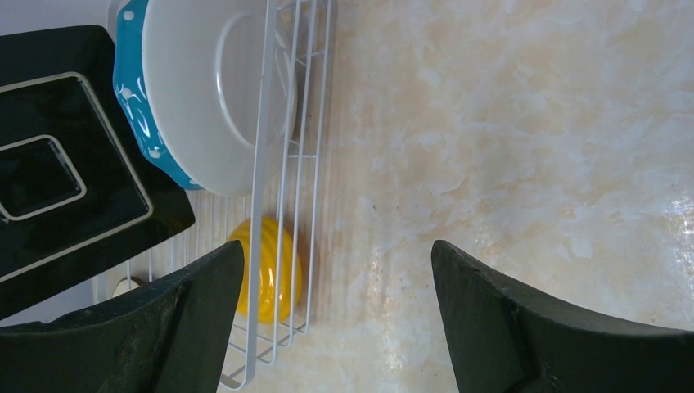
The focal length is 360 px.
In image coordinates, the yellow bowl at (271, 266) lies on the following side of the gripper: left.
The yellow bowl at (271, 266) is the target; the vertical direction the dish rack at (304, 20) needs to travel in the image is down.
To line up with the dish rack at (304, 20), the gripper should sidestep left.
